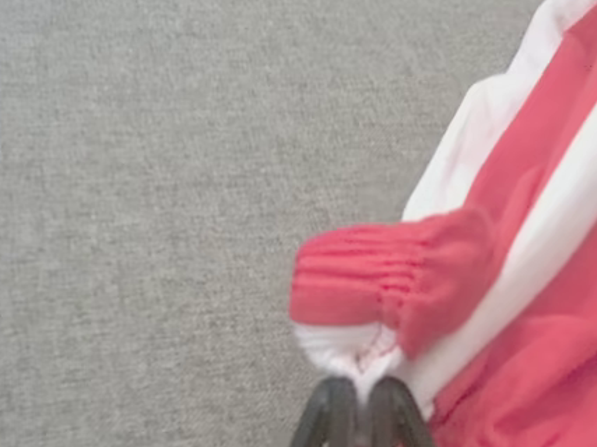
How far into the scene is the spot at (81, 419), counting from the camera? Roughly 5.3 inches
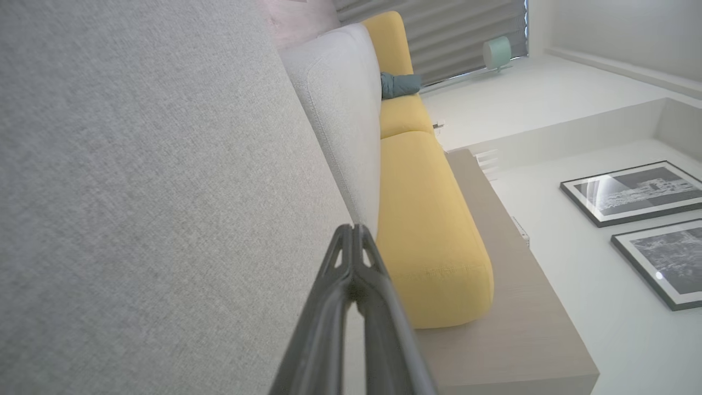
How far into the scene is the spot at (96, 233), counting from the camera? Roughly 4.6 inches
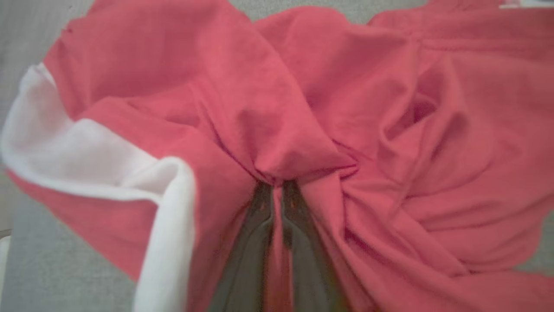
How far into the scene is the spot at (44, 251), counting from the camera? Roughly 4.5 inches
